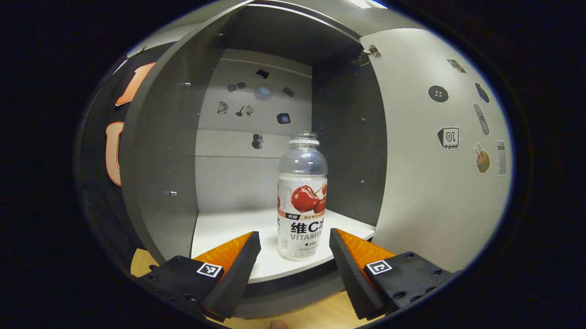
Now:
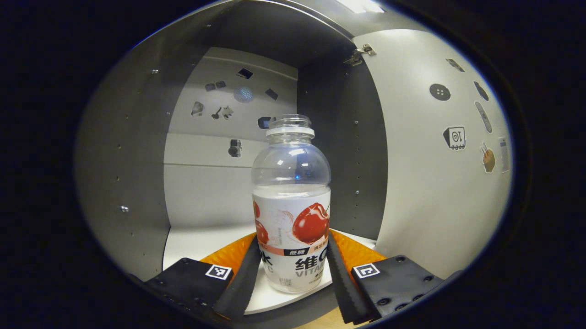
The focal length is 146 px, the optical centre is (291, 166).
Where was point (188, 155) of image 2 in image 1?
[216, 148]
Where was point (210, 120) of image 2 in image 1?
[235, 118]
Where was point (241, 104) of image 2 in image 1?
[261, 103]
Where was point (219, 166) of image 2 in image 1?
[244, 157]
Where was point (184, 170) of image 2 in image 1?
[213, 161]
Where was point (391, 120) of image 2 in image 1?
[392, 119]
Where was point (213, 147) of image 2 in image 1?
[238, 141]
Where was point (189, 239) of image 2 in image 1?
[216, 220]
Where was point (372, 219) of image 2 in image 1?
[374, 207]
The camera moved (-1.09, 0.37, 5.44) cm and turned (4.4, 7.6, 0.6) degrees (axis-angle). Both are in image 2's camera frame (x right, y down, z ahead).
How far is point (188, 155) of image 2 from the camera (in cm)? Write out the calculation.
Match in image 1: (216, 148)
Lens distortion: too large to triangulate
Estimated depth ≈ 27.4 cm
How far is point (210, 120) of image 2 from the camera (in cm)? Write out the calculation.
Match in image 1: (235, 118)
Lens distortion: too large to triangulate
Estimated depth ≈ 31.0 cm
